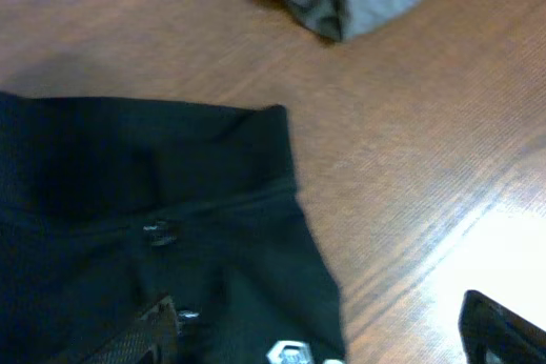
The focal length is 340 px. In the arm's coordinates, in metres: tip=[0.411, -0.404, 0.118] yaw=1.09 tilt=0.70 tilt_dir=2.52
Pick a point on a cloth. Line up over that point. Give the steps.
Cloth: at (339, 19)
Going straight down, the gripper lands at: (295, 290)
Error right in the picture ~ 0.024 m
Error up in the picture ~ 0.178 m
Picture right, in the arm's axes = (cos(yaw), sin(yaw)) = (cos(1.09), sin(1.09)) = (0.462, 0.887)
Picture up, in the arm's axes = (-sin(yaw), cos(yaw)) = (-0.887, 0.462)
Move = error right * picture right + error up * picture up = 0.024 * (0.462, 0.887) + 0.178 * (-0.887, 0.462) = (-0.147, 0.104) m
Target = tip + move = (0.411, -0.404) + (-0.147, 0.104) = (0.264, -0.300) m
Distance to move = sqrt((-0.147)**2 + 0.104**2) = 0.180 m
Lined up already (within 0.02 m)? 0.180 >= 0.02, so no
